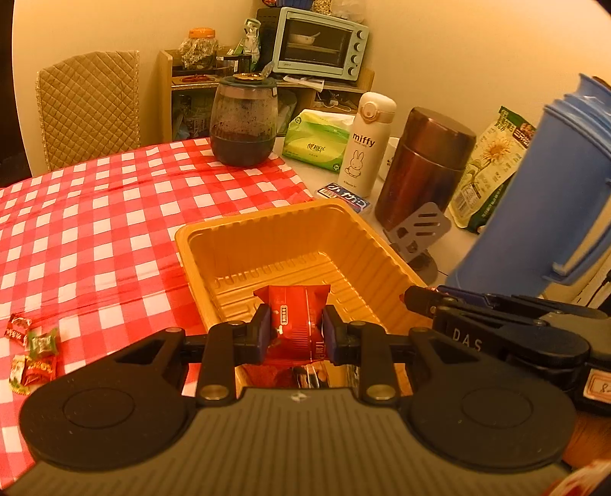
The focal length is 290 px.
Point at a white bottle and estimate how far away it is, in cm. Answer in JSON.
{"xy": [370, 131], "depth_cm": 42.9}
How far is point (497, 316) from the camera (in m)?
0.119
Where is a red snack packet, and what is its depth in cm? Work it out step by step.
Location: (298, 307)
Edges: (291, 285), (293, 365)
Apparent size = √((293 − 291)² + (365 − 285)²) = 80 px
Actual size ≈ 4.1 cm
Distance = focal length × actual size / apparent size = 290 × 4.1 / 80 = 14.9 cm
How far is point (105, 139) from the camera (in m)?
0.888
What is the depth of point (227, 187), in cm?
46.2
